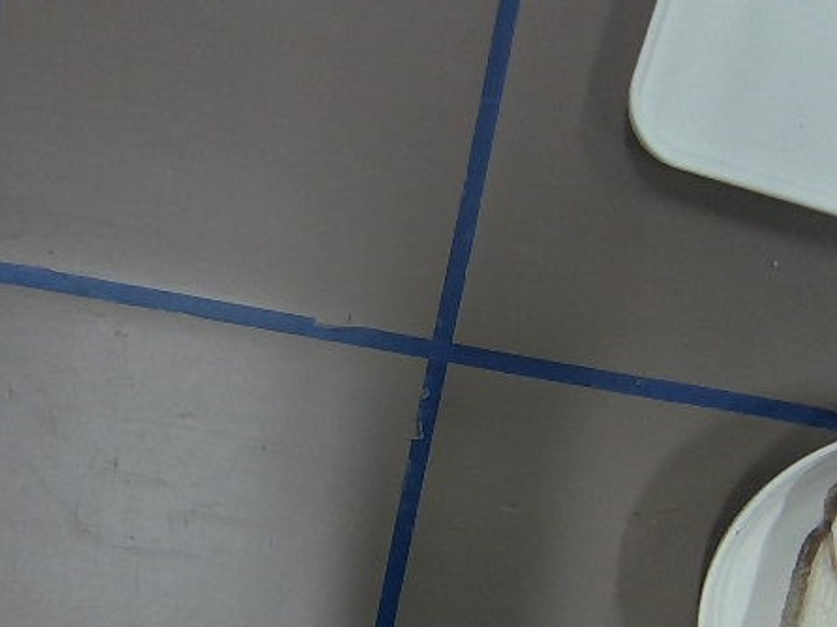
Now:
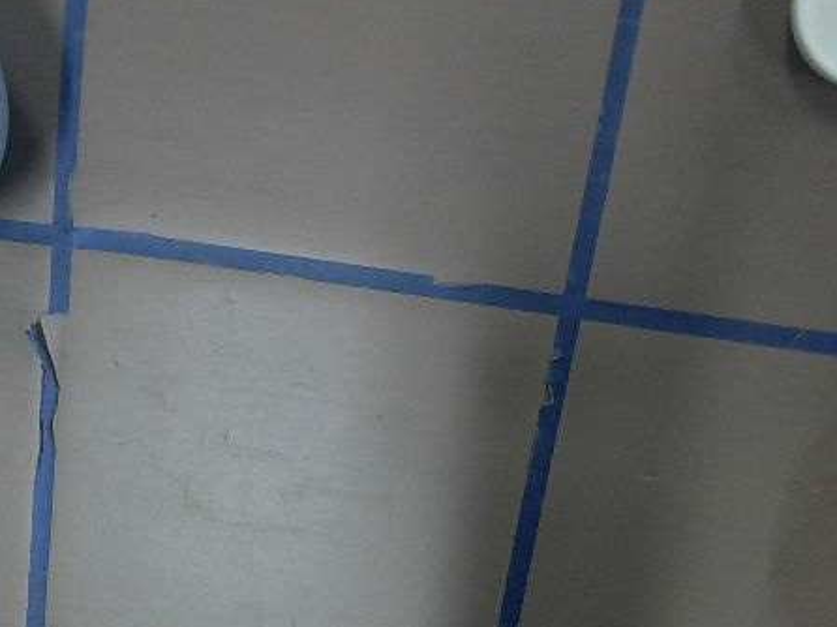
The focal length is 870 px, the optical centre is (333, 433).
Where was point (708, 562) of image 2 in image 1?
[560, 586]
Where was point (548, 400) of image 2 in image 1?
[419, 435]
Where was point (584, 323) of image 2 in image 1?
[451, 366]
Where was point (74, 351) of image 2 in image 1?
out of view
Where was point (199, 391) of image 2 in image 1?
[91, 419]
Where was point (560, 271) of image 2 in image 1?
[429, 318]
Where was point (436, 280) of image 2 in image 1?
[317, 322]
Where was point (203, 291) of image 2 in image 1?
[97, 325]
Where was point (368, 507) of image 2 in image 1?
[251, 533]
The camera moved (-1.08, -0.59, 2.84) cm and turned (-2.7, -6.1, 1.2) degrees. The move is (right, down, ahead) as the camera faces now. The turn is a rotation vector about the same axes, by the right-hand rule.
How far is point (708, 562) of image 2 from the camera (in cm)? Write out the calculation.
Match in image 1: (560, 586)
Lens distortion: small
With the camera's turn undone = (560, 586) rotated by (2.7, 6.1, -1.2) degrees = (663, 543)
Shift in x = 663 - 708 = -45 px
Pixels from centre = 663 - 333 = 330 px
Depth = (focal length × move right - pixels from centre × move ahead) / shift = (870 × (-1.08) - 330 × 2.84) / (-45) = (-939.6 - 937.2) / (-45) = -1876.8 / (-45) = 41.7 cm
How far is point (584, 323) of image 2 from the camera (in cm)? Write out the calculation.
Match in image 1: (451, 366)
Lens distortion: small
With the camera's turn undone = (451, 366) rotated by (2.7, 6.1, -1.2) degrees = (546, 319)
Shift in x = 546 - 584 = -38 px
Pixels from centre = 546 - 333 = 213 px
Depth = (focal length × move right - pixels from centre × move ahead) / shift = (870 × (-1.08) - 213 × 2.84) / (-38) = (-939.6 - 604.92) / (-38) = -1544.52 / (-38) = 40.6 cm
